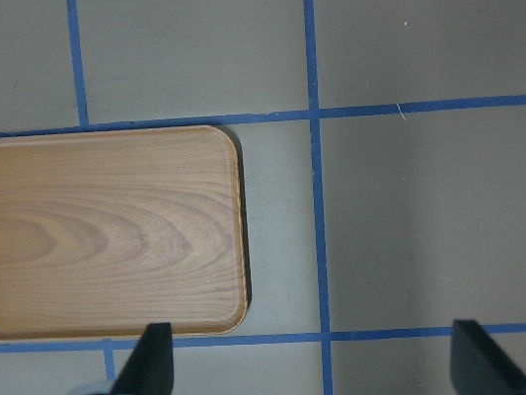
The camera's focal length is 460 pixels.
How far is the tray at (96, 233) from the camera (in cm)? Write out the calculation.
Real size ~ 22.6 cm
Opposite edges: (94, 132), (106, 335)
Size in pixels = sqrt((106 - 94)**2 + (335 - 132)**2) = 203 px
Distance from the camera = focal length * real size / size in pixels = 460 * 22.6 / 203 = 51.2 cm
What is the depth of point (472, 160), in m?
0.472
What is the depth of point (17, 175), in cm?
49.6
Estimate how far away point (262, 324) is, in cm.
50.2
